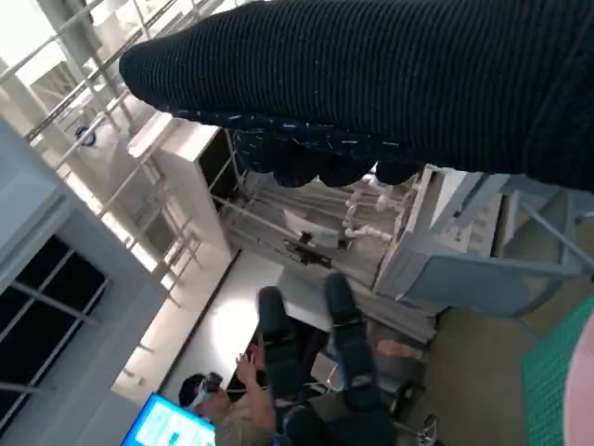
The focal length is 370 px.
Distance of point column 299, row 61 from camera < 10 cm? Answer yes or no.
Yes.
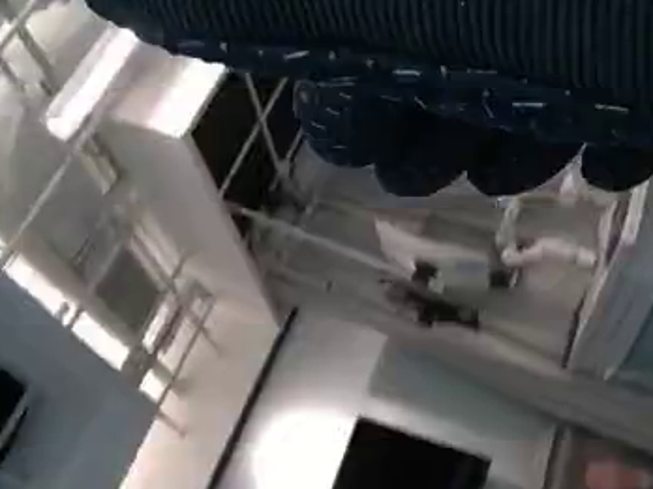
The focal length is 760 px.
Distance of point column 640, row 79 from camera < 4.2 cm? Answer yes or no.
No.
